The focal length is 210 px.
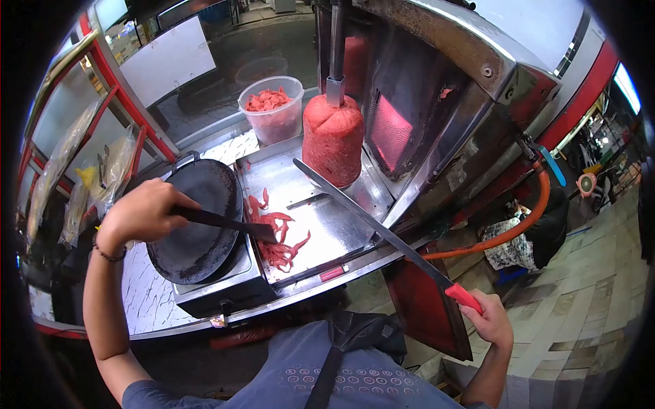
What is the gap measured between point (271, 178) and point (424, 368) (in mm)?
1765

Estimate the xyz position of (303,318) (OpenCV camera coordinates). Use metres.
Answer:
(-0.204, 0.683, 1.219)

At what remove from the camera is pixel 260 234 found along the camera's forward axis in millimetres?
501

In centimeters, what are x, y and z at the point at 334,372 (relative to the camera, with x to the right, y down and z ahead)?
(-0.2, 24.9, 25.6)

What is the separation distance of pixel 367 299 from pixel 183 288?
129.9 cm

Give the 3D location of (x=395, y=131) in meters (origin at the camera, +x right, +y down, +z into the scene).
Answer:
(0.127, -0.170, 0.405)

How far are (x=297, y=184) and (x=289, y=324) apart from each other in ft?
3.118

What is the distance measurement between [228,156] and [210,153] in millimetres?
97

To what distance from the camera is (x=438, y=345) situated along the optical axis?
64.9 centimetres

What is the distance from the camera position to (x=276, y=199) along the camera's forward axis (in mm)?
583

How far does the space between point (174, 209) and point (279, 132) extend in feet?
1.473

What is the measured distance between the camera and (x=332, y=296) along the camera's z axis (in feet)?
4.545

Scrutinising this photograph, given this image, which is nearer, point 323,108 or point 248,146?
point 323,108

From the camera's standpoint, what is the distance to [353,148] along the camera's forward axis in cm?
35.6

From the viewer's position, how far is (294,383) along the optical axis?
0.218 metres

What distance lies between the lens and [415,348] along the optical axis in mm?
1282

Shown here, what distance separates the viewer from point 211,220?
37.5 centimetres

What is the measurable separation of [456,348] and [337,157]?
71.7cm

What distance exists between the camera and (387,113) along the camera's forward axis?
403 mm
